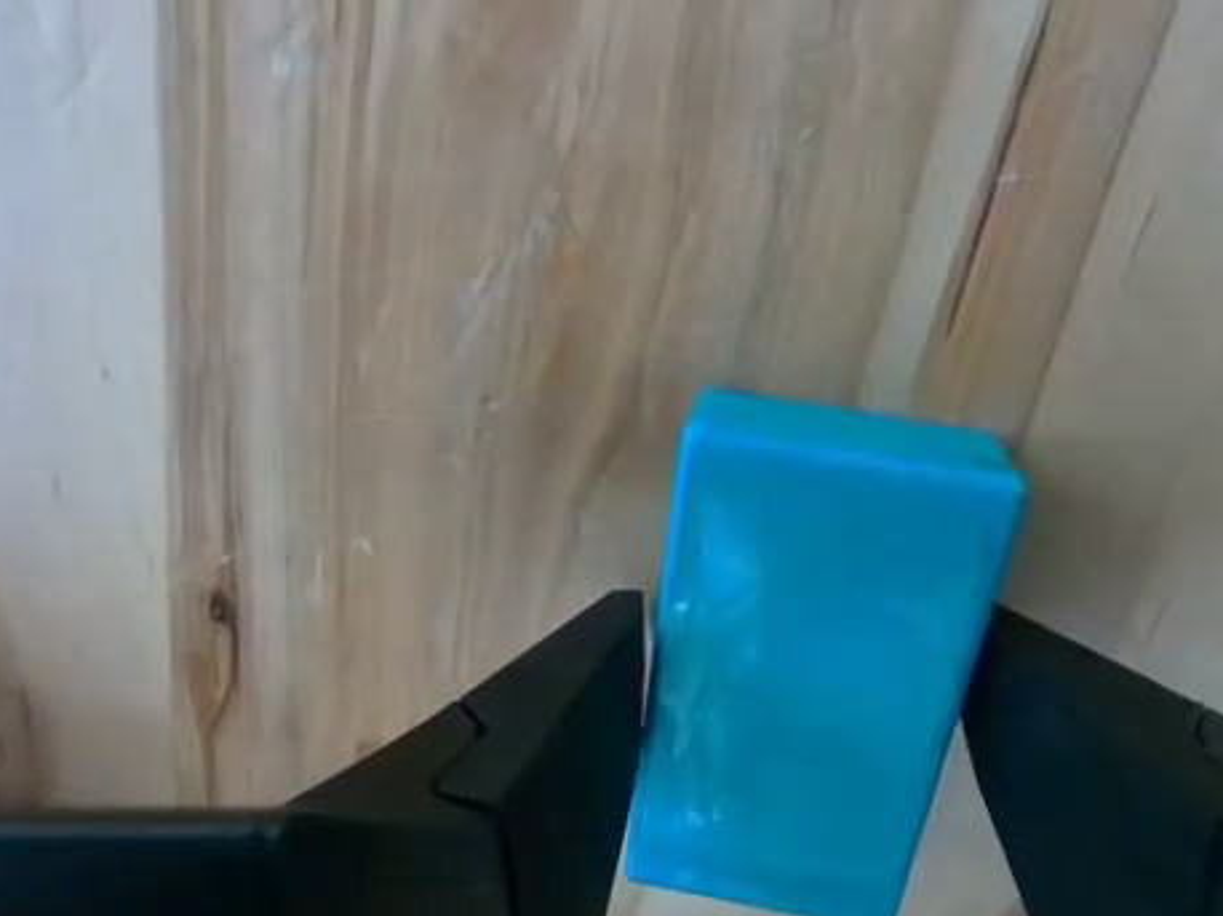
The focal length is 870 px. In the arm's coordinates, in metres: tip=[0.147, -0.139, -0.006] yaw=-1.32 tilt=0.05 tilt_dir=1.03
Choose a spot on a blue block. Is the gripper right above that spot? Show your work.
Blue block: pixel (847, 508)
Spot straight below the gripper: (797, 638)
Offset right in the image ~ 0.004 m
Offset up in the image ~ 0.023 m
Image right, in the arm's axes = (cos(yaw), sin(yaw)) = (cos(-1.32), sin(-1.32)) = (0.248, -0.969)
Image up, in the arm's axes = (-sin(yaw), cos(yaw)) = (0.969, 0.248)
Move = offset right * image right + offset up * image up = 0.004 * (0.248, -0.969) + 0.023 * (0.969, 0.248) = (0.023, 0.002) m
Goal = tip + move = (0.147, -0.139) + (0.023, 0.002) = (0.170, -0.137) m
Distance to move = sqrt(0.023**2 + 0.002**2) = 0.023 m
Lined up (within 0.02 m)? 0.023 >= 0.02, so no
